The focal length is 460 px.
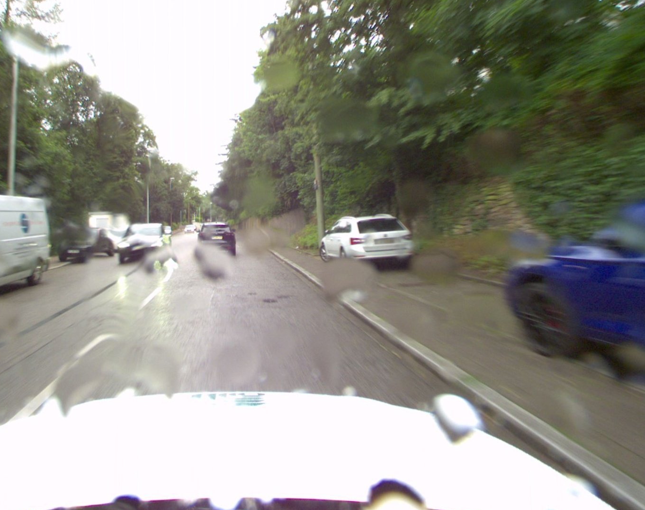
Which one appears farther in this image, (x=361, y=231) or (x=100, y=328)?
(x=361, y=231)

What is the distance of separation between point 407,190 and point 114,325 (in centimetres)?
1335

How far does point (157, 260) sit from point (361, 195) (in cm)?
926

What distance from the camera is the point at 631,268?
14.0 ft

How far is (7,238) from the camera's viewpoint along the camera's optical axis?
955 centimetres

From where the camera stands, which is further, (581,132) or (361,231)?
(361,231)

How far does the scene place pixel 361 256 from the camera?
12502 millimetres

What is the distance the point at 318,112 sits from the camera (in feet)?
45.9

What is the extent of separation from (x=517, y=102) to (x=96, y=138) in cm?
5490

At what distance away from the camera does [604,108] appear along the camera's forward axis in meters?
8.82

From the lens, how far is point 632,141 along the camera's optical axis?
8.71 m

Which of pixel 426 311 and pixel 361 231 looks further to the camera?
pixel 361 231

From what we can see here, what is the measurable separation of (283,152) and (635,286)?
30.8m

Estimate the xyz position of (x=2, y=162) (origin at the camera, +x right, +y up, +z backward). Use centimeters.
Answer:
(-1444, 405, -1789)

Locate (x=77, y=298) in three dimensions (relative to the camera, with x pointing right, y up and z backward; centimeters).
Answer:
(-528, -97, -908)

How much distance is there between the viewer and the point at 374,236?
1250 centimetres

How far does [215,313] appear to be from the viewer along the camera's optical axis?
772cm

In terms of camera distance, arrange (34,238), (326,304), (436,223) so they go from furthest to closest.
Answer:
(436,223)
(34,238)
(326,304)

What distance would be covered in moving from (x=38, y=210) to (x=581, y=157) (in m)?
12.7

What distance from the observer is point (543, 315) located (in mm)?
5243

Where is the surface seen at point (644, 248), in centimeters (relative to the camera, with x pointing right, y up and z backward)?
(240, 8, -422)

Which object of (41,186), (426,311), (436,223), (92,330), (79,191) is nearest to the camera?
(92,330)

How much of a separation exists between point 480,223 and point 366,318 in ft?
23.0
